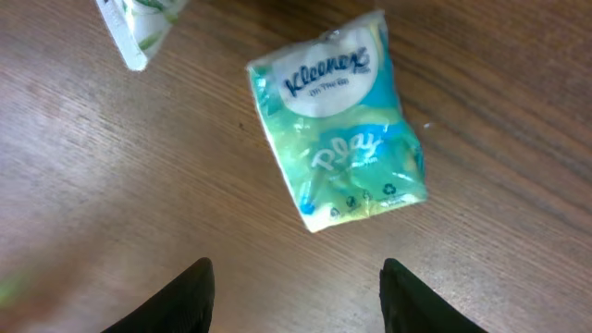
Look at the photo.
Am I, at my fingertips, closer than 1 inch to the packet at [346, 147]?
A) No
B) Yes
A
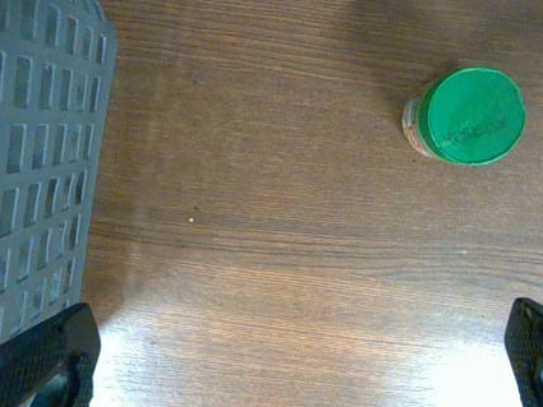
Am I, at my fingertips, closer than 4 inches to the green lid at [473, 112]?
A) No
B) Yes
A
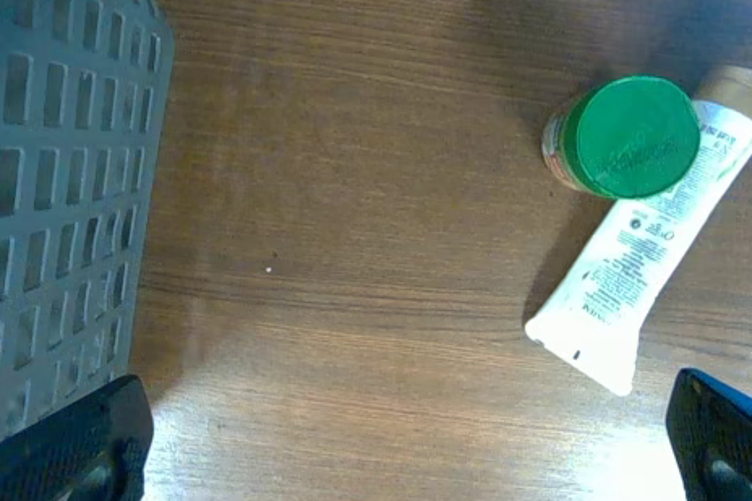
Am I, at my fingertips, closer than 7 inches to the green lid at [632, 125]?
A) No
B) Yes
A
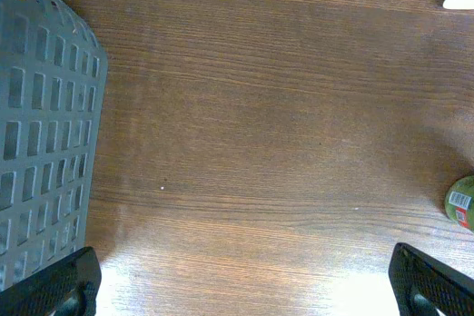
Am I, at my fingertips, closer than 11 inches to the grey basket at [31, 56]?
A) Yes
B) No
A
